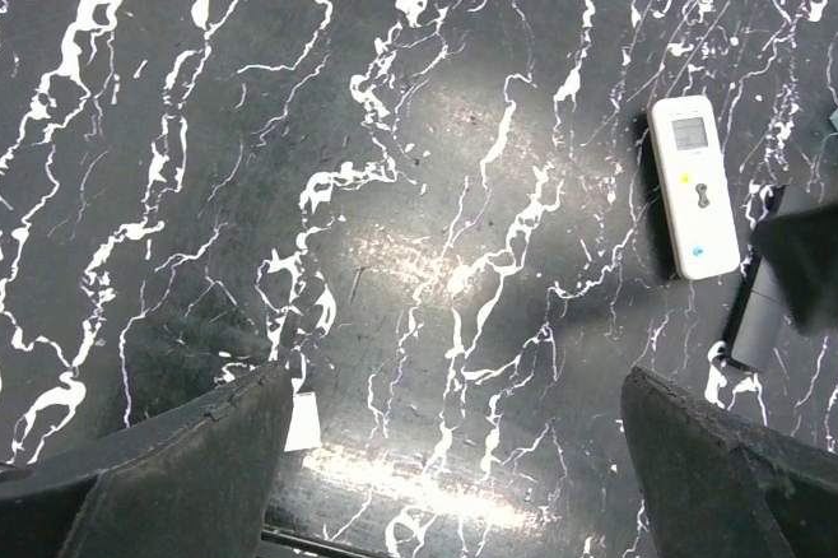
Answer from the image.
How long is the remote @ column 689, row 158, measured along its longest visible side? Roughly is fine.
13 centimetres

